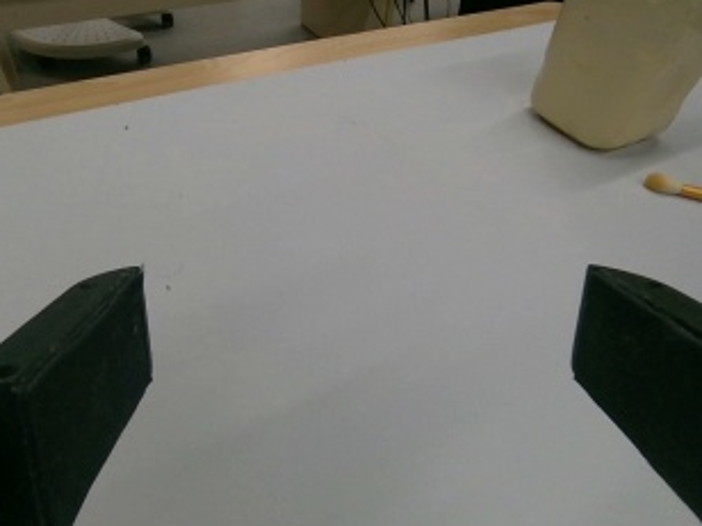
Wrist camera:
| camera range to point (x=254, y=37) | 187.6 cm |
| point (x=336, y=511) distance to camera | 17.6 cm |
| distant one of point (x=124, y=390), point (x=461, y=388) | Point (x=461, y=388) |
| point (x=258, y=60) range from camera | 46.9 cm |
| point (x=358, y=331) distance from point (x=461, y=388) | 5.2 cm |
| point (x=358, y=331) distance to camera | 23.4 cm |
